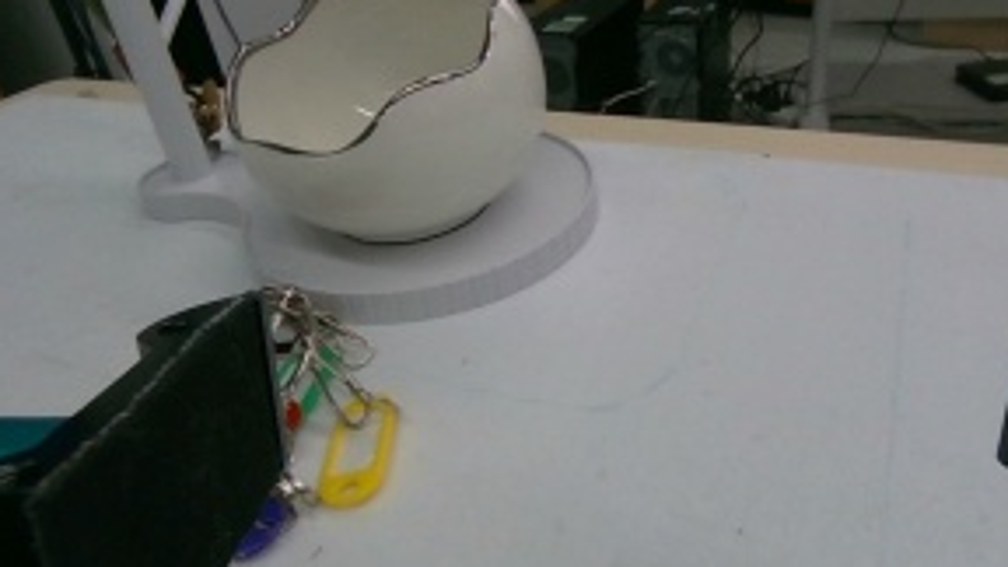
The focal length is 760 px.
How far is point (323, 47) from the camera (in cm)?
35.8
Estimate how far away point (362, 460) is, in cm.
24.5
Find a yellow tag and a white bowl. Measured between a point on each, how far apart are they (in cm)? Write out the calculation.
Yellow tag: pixel (344, 488), depth: about 23.6 cm
White bowl: pixel (362, 159), depth: about 27.8 cm
Gap in the image plane: about 10.9 cm
Depth gap = 27.8 - 23.6 = 4.2 cm
Total distance = sqrt(gap in the image plane^2 + depth gap^2) = sqrt(10.9^2 + 4.2^2) = 11.7 cm
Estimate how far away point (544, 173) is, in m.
0.375
